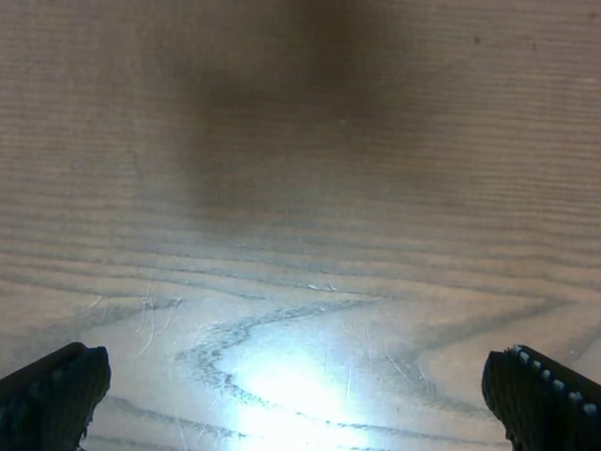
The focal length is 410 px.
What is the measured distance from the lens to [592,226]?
0.785ft

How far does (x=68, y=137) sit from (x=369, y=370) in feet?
0.70

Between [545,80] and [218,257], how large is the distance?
0.21 meters

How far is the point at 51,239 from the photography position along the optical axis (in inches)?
8.68

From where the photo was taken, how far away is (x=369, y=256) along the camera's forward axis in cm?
23.2

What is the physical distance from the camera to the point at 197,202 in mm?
224

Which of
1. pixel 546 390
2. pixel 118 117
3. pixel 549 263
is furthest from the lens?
pixel 549 263

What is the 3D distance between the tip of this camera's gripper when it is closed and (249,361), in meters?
0.15

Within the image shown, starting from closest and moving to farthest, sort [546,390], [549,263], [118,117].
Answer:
[546,390] < [118,117] < [549,263]

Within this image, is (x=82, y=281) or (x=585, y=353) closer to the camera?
(x=82, y=281)

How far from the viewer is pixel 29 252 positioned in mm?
220

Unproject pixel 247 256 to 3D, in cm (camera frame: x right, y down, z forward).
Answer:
(-3.0, 1.7, 22.8)

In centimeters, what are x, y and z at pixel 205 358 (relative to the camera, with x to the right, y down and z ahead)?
(-5.4, 7.6, 23.0)

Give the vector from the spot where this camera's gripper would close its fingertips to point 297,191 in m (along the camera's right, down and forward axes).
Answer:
(-0.001, -0.053, 0.132)

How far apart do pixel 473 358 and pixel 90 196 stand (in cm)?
23.8

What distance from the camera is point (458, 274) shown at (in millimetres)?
236

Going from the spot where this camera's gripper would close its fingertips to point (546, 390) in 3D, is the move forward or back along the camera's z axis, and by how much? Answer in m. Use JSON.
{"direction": "back", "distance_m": 0.019}

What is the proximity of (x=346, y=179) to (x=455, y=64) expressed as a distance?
0.295ft

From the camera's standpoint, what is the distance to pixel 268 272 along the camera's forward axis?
0.751ft

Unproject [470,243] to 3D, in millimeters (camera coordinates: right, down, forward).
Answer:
(98, 11, 235)

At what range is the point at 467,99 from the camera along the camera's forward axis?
0.23 meters

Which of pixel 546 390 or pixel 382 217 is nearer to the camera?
pixel 546 390

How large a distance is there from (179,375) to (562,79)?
278mm

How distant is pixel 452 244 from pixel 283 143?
4.44 inches

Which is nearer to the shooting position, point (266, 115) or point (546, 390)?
point (546, 390)

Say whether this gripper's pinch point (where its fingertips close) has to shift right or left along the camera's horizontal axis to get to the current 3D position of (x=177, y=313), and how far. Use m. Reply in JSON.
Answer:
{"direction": "left", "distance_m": 0.068}

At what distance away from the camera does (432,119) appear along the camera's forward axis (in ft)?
0.75
